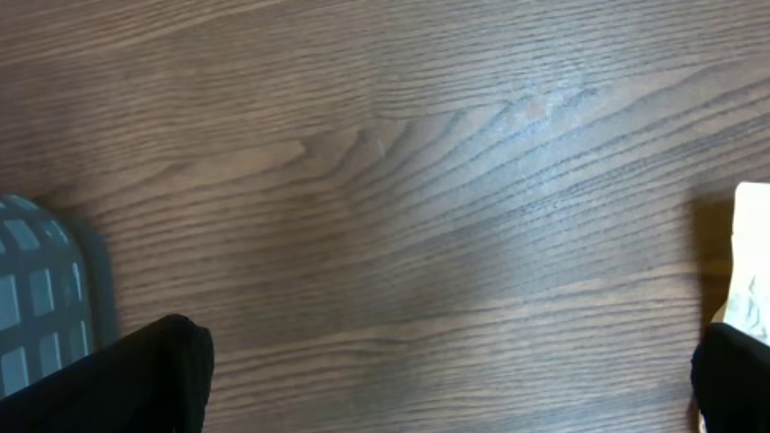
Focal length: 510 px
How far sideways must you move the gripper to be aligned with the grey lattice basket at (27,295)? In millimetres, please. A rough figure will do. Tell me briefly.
Just about 192 mm left.
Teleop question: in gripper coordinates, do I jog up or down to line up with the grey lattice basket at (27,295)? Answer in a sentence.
It's down.
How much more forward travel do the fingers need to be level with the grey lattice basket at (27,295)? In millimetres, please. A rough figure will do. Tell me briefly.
111 mm ahead.
